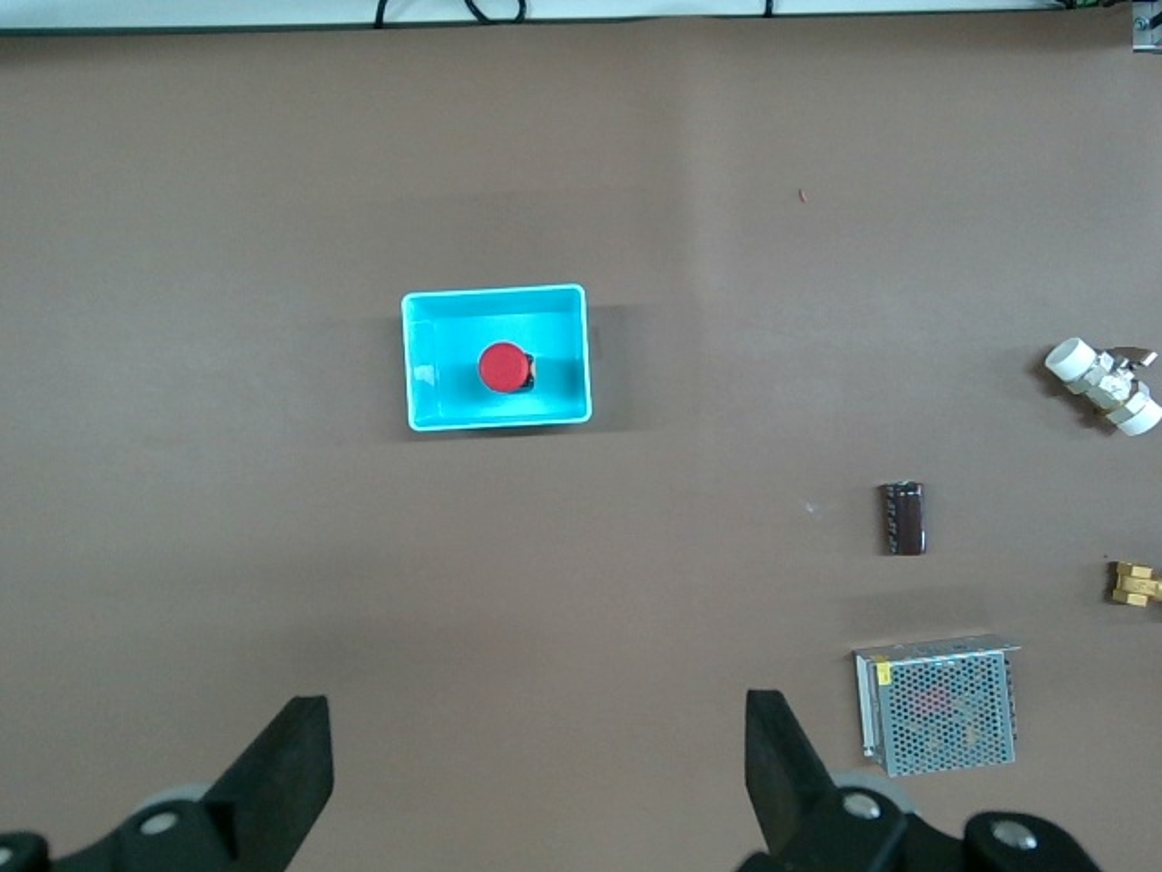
Width of the red button please.
1) 3.9 cm
2) 7.0 cm
1
How far away from the viewer does the red button sit?
1) 54.2 cm
2) 83.9 cm
3) 22.7 cm
4) 35.1 cm
1
